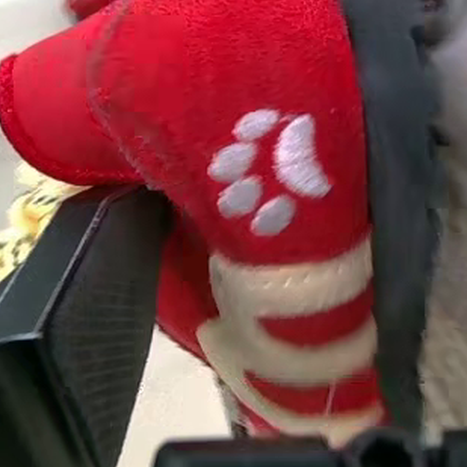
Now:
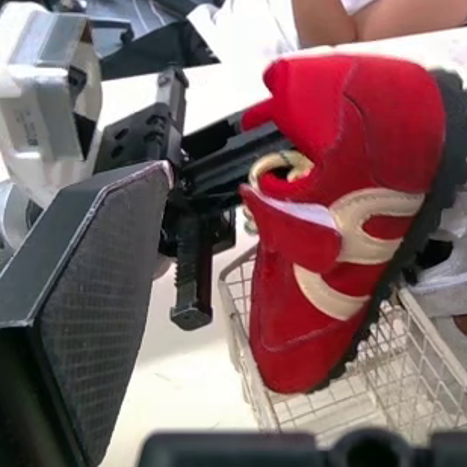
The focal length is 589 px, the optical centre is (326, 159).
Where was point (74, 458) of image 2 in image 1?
on the gripper
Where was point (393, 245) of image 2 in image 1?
moved
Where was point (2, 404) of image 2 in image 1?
on the gripper
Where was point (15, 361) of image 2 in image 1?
on the gripper
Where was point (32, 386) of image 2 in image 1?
on the gripper
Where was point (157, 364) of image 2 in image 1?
hidden
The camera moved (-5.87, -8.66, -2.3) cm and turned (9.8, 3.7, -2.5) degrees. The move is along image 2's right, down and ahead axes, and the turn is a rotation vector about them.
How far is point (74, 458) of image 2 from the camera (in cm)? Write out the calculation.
Same point in image 1: it moves with the camera, so can't triangulate
Depth ≈ 6.7 cm
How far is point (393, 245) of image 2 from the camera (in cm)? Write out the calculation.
Same point in image 1: it moved, so can't triangulate
Depth ≈ 20.0 cm
